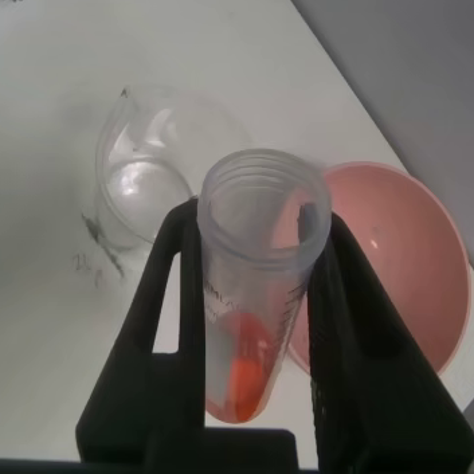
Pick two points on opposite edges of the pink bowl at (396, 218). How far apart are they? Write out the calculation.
Actual span ≈ 13.0 cm
Edges: (359, 162), (463, 328)
Span in the image = √((463 - 359)² + (328 - 162)²) = 196 px
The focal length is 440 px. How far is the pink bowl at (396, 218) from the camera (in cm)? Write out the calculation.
Depth = focal length × actual span / span in the image = 440 × 13.0 / 196 = 29.2 cm
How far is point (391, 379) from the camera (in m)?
0.073
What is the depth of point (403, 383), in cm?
7.3
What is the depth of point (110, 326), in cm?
28.8
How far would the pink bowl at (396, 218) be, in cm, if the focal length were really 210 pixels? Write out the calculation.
Depth = focal length × actual span / span in the image = 210 × 13.0 / 196 = 13.9 cm
